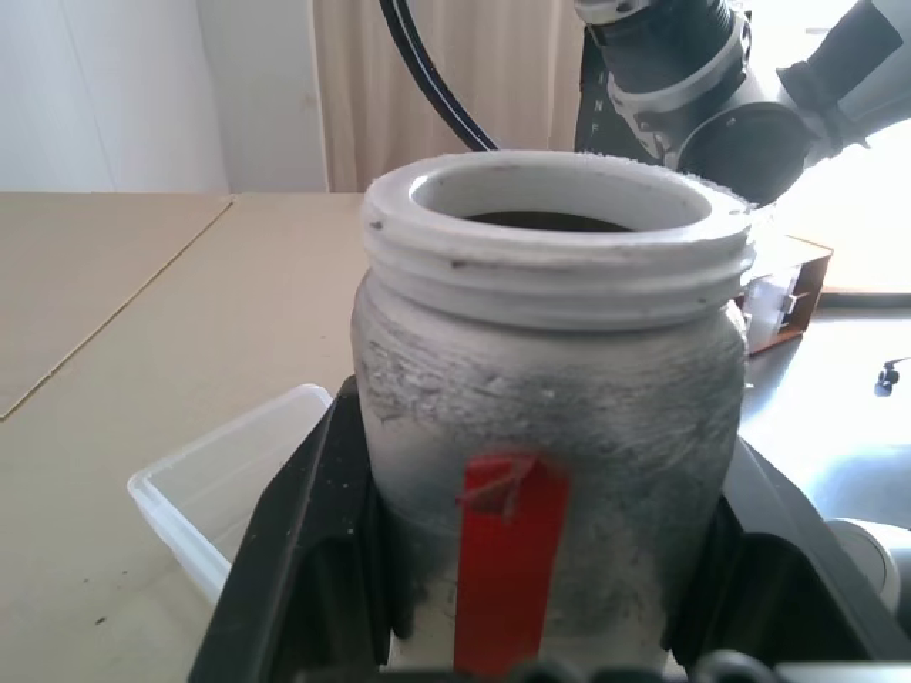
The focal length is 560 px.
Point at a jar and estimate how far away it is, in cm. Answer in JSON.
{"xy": [520, 345], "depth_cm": 5.2}
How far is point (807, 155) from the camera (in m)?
0.259
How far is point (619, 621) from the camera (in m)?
0.062
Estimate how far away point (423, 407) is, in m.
0.056
